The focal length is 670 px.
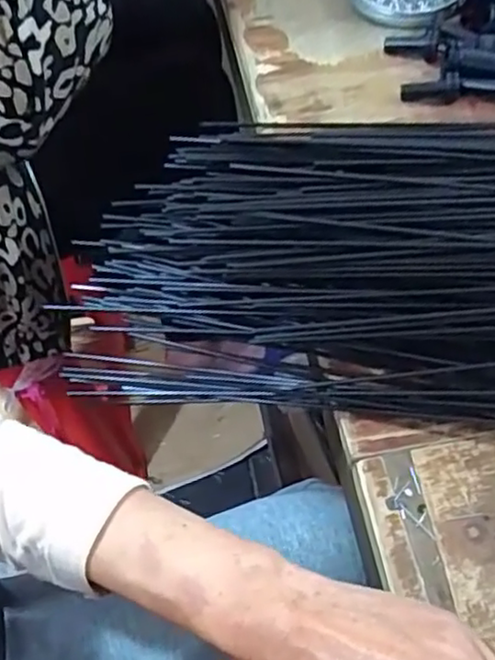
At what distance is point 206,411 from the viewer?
117.5cm

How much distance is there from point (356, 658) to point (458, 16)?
0.46 metres

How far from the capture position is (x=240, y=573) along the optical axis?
0.29 metres

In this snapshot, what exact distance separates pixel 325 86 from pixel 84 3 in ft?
0.69

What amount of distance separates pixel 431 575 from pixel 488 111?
327 mm

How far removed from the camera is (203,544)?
29.9 centimetres

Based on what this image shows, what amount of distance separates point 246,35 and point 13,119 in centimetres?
18.8

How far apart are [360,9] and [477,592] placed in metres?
0.43

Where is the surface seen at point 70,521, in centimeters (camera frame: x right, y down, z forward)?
(-8.5, 9.4, 30.8)

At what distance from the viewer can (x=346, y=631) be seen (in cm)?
26.8

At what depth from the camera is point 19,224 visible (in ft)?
2.14

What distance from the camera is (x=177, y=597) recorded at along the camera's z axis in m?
0.28

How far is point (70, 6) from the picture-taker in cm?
56.2

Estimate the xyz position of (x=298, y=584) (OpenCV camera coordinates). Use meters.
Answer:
(0.023, 0.116, 0.287)

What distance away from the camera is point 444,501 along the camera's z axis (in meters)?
0.33

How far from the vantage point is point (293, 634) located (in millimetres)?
270

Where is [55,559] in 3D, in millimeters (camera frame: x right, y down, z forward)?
(-94, 113, 310)

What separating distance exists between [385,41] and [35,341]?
46.0cm
